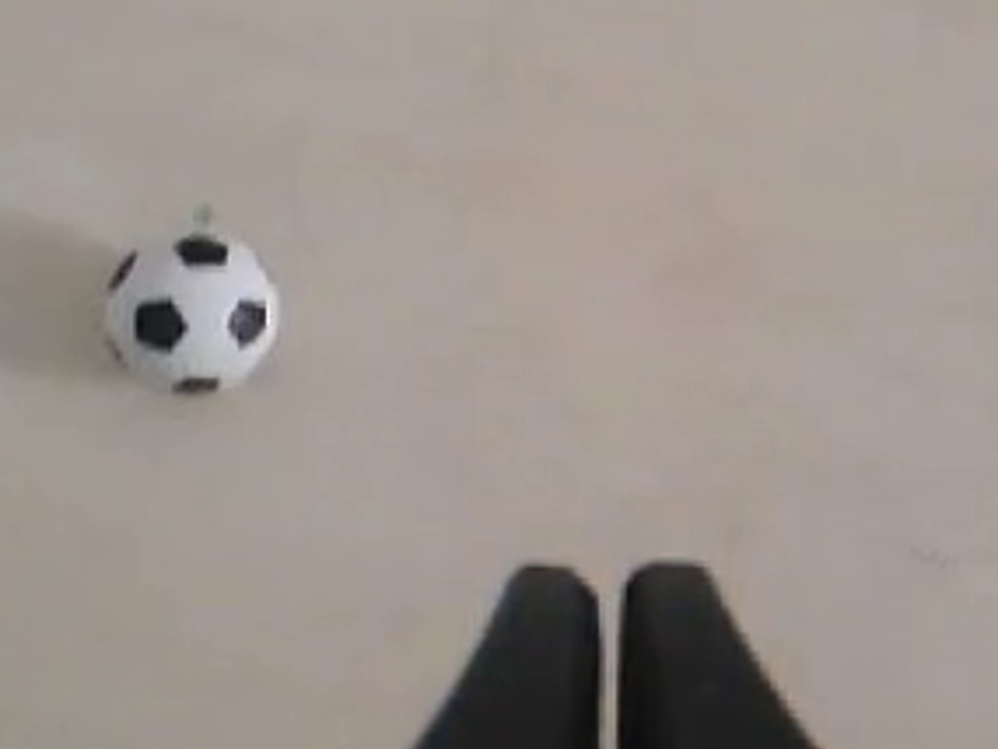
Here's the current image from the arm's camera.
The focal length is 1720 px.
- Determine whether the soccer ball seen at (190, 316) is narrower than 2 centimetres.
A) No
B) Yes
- A) No
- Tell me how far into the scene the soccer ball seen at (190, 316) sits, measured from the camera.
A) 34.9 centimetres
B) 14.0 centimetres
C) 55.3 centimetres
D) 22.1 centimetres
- A) 34.9 centimetres
